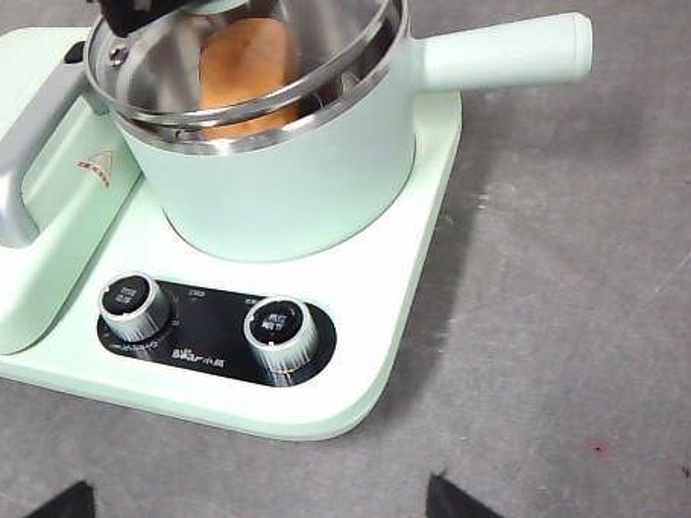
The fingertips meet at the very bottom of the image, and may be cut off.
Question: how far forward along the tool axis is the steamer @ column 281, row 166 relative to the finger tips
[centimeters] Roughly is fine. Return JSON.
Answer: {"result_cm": 22}

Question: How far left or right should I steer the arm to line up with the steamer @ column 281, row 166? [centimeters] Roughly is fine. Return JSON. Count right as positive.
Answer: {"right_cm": 1}

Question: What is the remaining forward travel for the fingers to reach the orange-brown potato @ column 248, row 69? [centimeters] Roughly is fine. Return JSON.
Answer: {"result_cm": 27}

